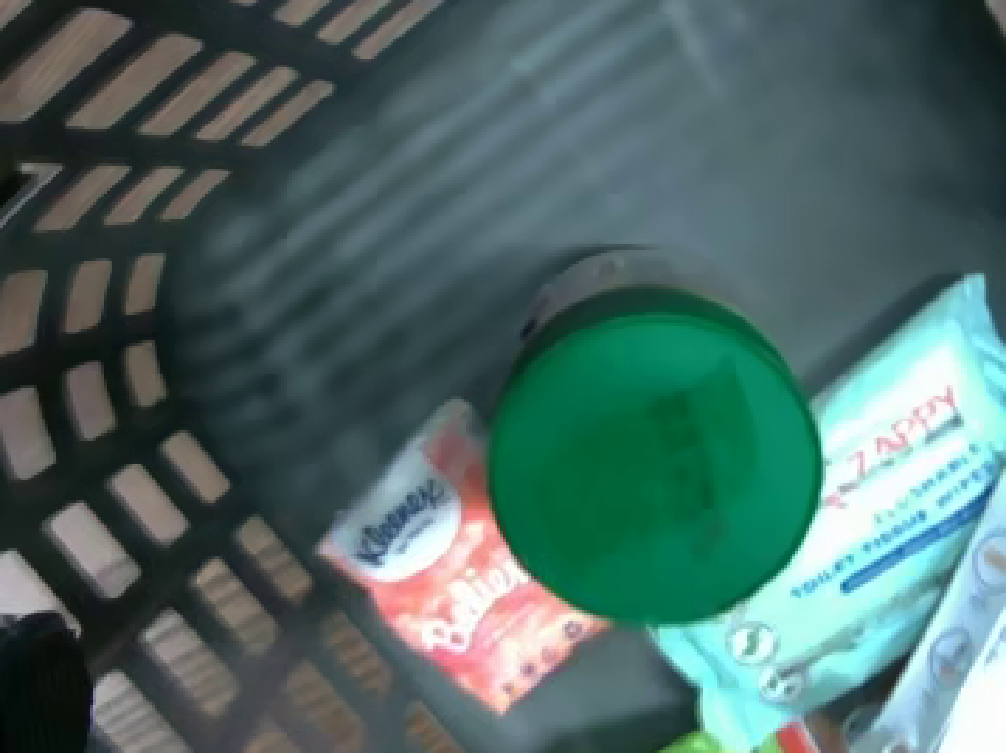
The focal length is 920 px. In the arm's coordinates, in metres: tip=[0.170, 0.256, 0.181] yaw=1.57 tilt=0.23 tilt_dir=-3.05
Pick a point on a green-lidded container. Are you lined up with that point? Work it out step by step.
Green-lidded container: pixel (658, 467)
Where the gripper would land: (564, 427)
Error right in the picture ≈ 0.018 m
Error up in the picture ≈ -0.007 m
Picture right, in the arm's axes = (cos(yaw), sin(yaw)) = (cos(1.57), sin(1.57)) = (0.001, 1.000)
Picture up, in the arm's axes = (-sin(yaw), cos(yaw)) = (-1.000, 0.001)
Move = error right · picture right + error up · picture up = 0.018 · (0.001, 1.000) + (-0.007) · (-1.000, 0.001) = (0.007, 0.018) m
Goal = tip + move = (0.170, 0.256) + (0.007, 0.018) = (0.177, 0.274) m
Length of the move = √(0.007² + 0.018²) = 0.019 m
Lined up (within 0.02 m)? 0.019 < 0.02, so yes
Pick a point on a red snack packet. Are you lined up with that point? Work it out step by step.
Red snack packet: pixel (431, 577)
Where the gripper would land: (564, 427)
Error right in the picture ≈ -0.035 m
Error up in the picture ≈ -0.061 m
Picture right, in the arm's axes = (cos(yaw), sin(yaw)) = (cos(1.57), sin(1.57)) = (0.001, 1.000)
Picture up, in the arm's axes = (-sin(yaw), cos(yaw)) = (-1.000, 0.001)
Move = error right · picture right + error up · picture up = -0.035 · (0.001, 1.000) + (-0.061) · (-1.000, 0.001) = (0.061, -0.035) m
Goal = tip + move = (0.170, 0.256) + (0.061, -0.035) = (0.231, 0.221) m
Length of the move = √(0.061² + (-0.035)²) = 0.070 m
Lined up (within 0.02 m)? 0.070 ≥ 0.02, so no
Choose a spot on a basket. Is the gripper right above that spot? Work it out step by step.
Basket: pixel (82, 257)
Where the gripper would land: (564, 427)
Error right in the picture ≈ -0.113 m
Error up in the picture ≈ 0.025 m
Picture right, in the arm's axes = (cos(yaw), sin(yaw)) = (cos(1.57), sin(1.57)) = (0.001, 1.000)
Picture up, in the arm's axes = (-sin(yaw), cos(yaw)) = (-1.000, 0.001)
Move = error right · picture right + error up · picture up = -0.113 · (0.001, 1.000) + 0.025 · (-1.000, 0.001) = (-0.025, -0.113) m
Goal = tip + move = (0.170, 0.256) + (-0.025, -0.113) = (0.145, 0.143) m
Length of the move = √((-0.025)² + (-0.113)²) = 0.116 m
Lined up (within 0.02 m)? 0.116 ≥ 0.02, so no
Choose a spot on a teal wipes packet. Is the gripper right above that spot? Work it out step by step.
Teal wipes packet: pixel (911, 467)
Where the gripper would land: (564, 427)
Error right in the picture ≈ 0.090 m
Error up in the picture ≈ -0.030 m
Picture right, in the arm's axes = (cos(yaw), sin(yaw)) = (cos(1.57), sin(1.57)) = (0.001, 1.000)
Picture up, in the arm's axes = (-sin(yaw), cos(yaw)) = (-1.000, 0.001)
Move = error right · picture right + error up · picture up = 0.090 · (0.001, 1.000) + (-0.030) · (-1.000, 0.001) = (0.030, 0.090) m
Goal = tip + move = (0.170, 0.256) + (0.030, 0.090) = (0.200, 0.346) m
Length of the move = √(0.030² + 0.090²) = 0.095 m
Lined up (within 0.02 m)? 0.095 ≥ 0.02, so no
